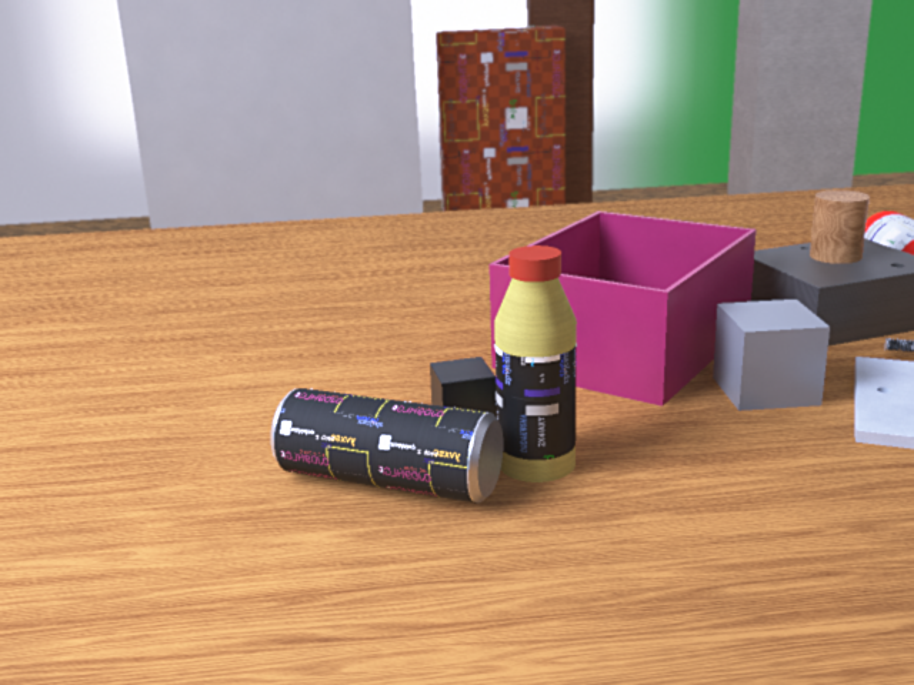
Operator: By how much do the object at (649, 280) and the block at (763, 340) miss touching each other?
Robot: about 1.2 centimeters
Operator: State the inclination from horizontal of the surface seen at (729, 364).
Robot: about 90°
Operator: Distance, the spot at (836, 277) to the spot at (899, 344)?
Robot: about 7.1 centimeters
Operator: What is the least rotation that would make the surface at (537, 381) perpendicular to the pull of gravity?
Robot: about 90°
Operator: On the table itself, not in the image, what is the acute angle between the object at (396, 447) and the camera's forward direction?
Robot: about 68°
